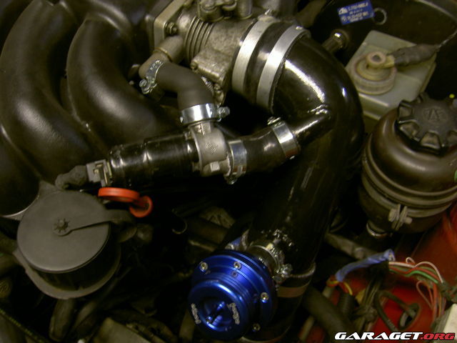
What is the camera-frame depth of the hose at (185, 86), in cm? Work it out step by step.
Opposite edges: (165, 62), (203, 104)
Real span across the line of sight ≈ 5.1 cm
Span in the image = √((203 - 165)² + (104 - 62)²) = 57 px
Focal length ≈ 450 px
Depth = focal length × real span / span in the image = 450 × 5.1 / 57 = 40.3 cm
